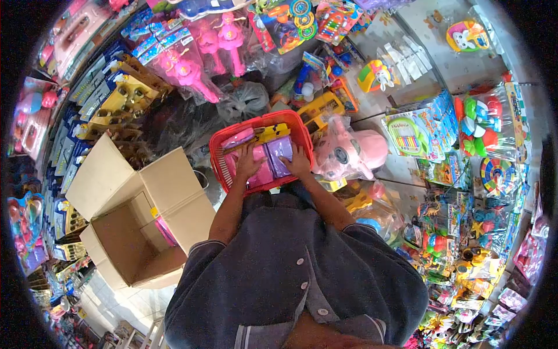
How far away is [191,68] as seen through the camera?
0.40m

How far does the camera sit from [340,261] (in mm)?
252

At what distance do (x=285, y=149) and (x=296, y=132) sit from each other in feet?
0.29

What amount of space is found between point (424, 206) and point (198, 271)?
3.610 feet

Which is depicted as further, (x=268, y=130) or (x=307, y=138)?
(x=268, y=130)

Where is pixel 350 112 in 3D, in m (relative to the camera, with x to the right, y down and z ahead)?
(0.519, -0.502, 1.209)

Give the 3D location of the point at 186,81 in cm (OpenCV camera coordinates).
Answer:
(-28.4, -29.5, 42.4)

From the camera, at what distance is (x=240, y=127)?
2.306ft

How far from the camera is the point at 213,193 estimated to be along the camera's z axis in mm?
1493

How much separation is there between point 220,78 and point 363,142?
1057 millimetres

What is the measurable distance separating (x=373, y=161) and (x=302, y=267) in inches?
36.13

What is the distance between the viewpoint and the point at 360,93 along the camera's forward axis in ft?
3.44

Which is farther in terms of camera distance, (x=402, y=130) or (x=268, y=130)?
(x=268, y=130)

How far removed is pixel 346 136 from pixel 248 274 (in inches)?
28.65

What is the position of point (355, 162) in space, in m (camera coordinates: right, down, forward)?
(0.344, -0.080, 0.775)

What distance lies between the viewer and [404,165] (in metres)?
1.11

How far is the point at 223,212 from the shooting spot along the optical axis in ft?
1.60

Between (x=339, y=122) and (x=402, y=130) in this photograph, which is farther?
(x=339, y=122)

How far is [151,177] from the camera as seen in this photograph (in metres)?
0.43

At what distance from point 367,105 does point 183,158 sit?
46.06 inches

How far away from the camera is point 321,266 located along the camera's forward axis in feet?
0.80
